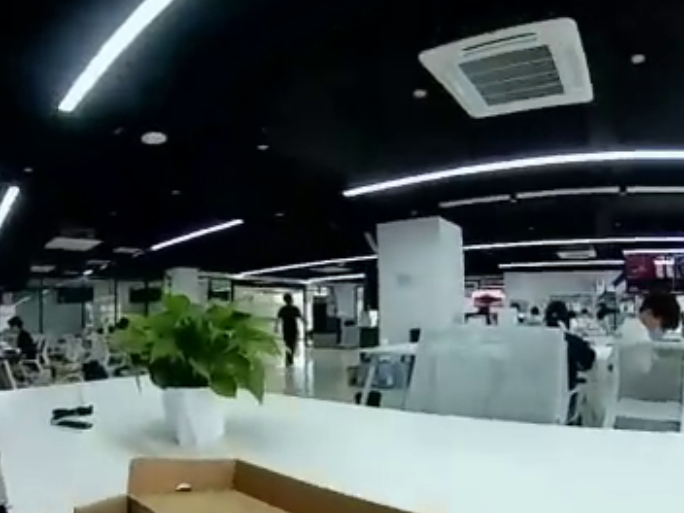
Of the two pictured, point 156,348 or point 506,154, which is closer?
point 156,348

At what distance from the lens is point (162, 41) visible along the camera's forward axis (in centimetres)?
212.9

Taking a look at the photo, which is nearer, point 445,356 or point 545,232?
point 445,356

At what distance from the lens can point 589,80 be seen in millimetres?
2059

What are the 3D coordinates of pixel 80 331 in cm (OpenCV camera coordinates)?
(-360.2, 90.1, 477.9)

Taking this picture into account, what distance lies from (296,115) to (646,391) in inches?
118.56

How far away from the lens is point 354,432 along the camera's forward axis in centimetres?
89.3

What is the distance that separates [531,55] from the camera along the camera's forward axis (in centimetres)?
196.0

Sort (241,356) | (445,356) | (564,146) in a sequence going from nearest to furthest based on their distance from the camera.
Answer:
1. (241,356)
2. (445,356)
3. (564,146)

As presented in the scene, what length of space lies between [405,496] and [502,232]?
5.400 m

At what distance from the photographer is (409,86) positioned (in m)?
2.700

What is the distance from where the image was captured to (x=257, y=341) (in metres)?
0.842

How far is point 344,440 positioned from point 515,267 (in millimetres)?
5199

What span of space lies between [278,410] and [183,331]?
0.465 m

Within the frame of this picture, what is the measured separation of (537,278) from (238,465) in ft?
18.293

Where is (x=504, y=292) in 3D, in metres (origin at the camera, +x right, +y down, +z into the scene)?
(2.267, 0.420, 5.409)

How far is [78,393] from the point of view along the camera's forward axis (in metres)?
1.290

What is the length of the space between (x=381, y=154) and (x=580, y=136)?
5.929 feet

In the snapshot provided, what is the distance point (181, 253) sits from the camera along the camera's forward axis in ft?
17.447

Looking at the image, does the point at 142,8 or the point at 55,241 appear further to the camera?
the point at 55,241

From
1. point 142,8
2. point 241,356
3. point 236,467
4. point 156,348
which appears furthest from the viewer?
point 142,8

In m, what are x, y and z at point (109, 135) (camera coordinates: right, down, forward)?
(-1.933, -1.150, 3.039)

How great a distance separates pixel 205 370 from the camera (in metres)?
0.755
